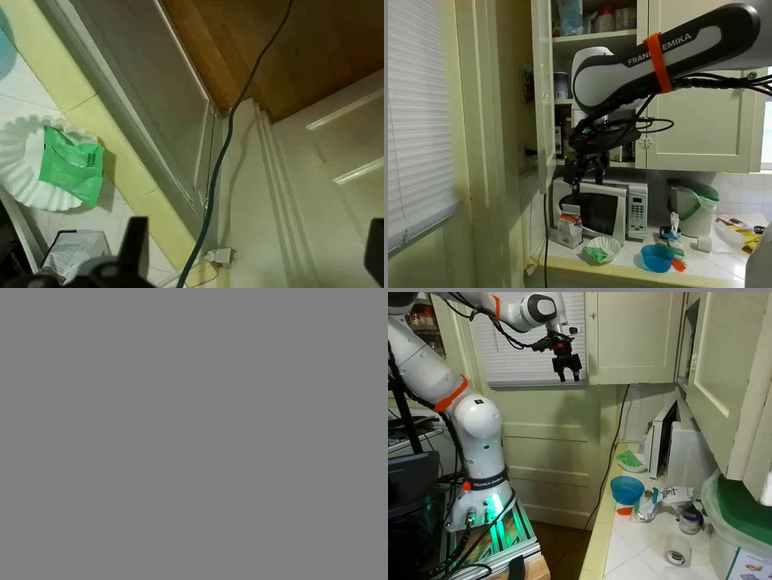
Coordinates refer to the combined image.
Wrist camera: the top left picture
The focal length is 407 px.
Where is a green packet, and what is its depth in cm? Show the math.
Location: (71, 165)
Edges: (63, 189), (79, 136)
Size in pixels = √((79 - 63)² + (189 - 136)²) = 55 px
Real size ≈ 7.9 cm
Depth = focal length × real size / size in pixels = 407 × 7.9 / 55 = 58.5 cm
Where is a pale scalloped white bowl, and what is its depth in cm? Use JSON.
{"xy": [14, 163], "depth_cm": 56.1}
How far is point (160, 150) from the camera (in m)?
0.62
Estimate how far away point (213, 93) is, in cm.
141.9
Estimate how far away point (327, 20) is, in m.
1.28
